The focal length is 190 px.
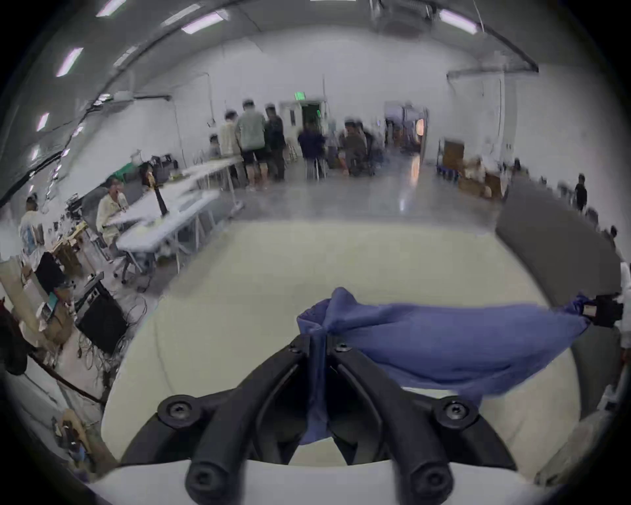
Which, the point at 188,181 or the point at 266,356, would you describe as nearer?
the point at 266,356

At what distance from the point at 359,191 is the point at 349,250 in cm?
249.4

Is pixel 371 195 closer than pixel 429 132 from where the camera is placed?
Yes

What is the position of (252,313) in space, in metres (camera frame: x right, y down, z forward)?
(-0.222, 0.213, 0.616)

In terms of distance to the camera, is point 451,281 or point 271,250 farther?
point 271,250

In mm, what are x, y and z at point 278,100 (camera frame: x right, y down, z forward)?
(-1270, -5207, 4935)

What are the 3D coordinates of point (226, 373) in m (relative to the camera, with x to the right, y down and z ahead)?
(-0.262, 0.354, 0.437)

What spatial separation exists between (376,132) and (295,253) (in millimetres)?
6564

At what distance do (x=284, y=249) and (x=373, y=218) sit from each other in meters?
1.66

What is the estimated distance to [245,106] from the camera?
2.42m

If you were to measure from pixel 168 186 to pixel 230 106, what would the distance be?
235.98 inches

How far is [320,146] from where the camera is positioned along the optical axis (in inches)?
127.42

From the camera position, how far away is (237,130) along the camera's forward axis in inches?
103.46

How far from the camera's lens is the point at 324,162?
3.67m

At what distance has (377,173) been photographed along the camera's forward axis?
404.8 centimetres

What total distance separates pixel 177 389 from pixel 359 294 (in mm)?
707

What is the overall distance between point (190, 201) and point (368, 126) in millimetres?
6491

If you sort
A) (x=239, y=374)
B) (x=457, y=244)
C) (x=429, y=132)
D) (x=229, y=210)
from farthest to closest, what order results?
(x=429, y=132)
(x=229, y=210)
(x=457, y=244)
(x=239, y=374)

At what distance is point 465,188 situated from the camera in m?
3.26

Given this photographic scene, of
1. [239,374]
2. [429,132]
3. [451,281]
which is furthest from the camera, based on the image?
[429,132]

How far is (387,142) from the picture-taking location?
19.030 ft

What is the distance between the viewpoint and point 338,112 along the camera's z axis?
513.1cm

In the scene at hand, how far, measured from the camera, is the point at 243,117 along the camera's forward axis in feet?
8.17
